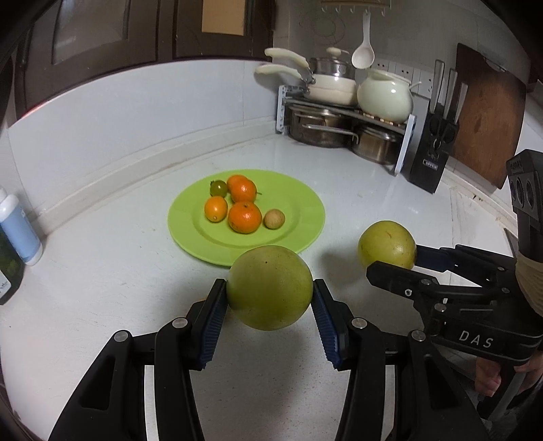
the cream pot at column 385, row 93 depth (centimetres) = 35.7
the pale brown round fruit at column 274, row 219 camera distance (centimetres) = 26.3
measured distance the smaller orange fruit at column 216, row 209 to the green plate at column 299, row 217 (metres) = 0.113
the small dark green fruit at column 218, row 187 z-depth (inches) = 12.2
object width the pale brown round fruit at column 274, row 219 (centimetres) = 2.8
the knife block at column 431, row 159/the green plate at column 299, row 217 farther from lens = knife block
